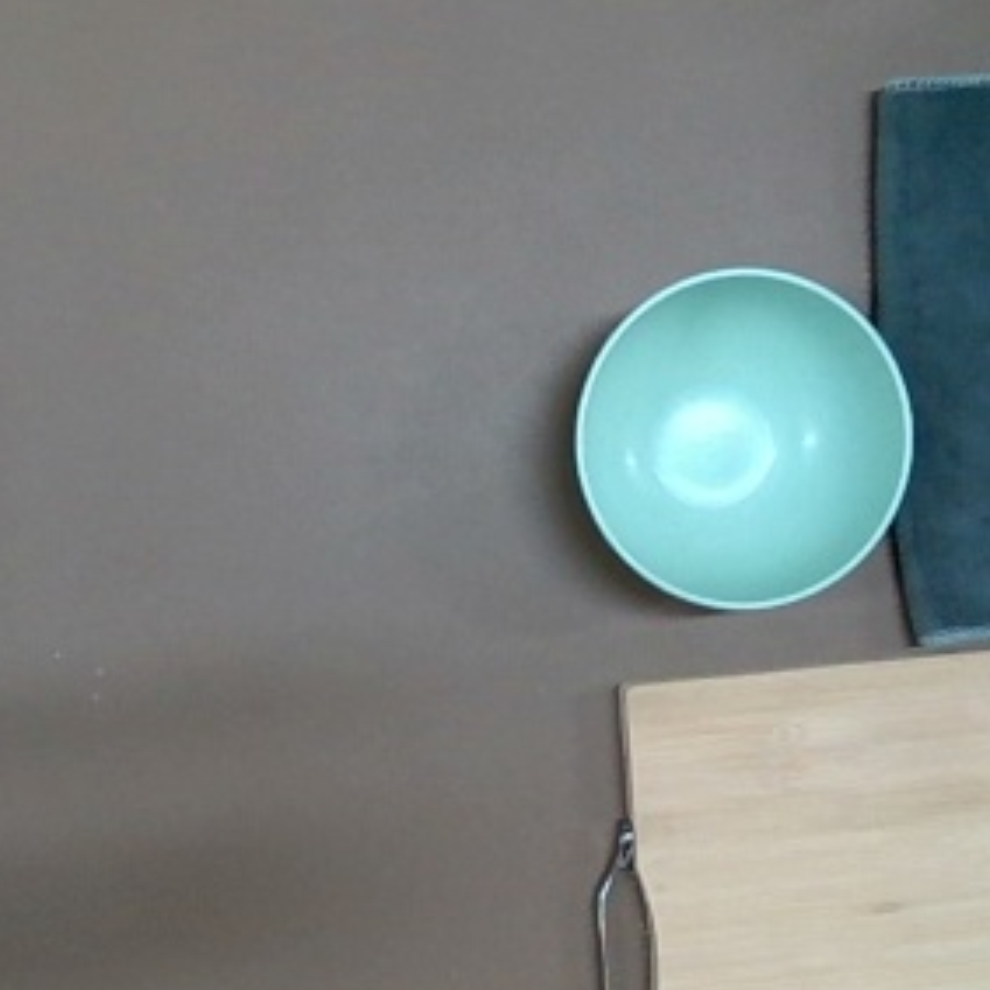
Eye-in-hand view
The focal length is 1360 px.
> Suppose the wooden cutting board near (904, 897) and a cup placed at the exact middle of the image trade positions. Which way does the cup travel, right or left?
Right.
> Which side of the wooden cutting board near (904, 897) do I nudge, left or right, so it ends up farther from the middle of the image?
Left.
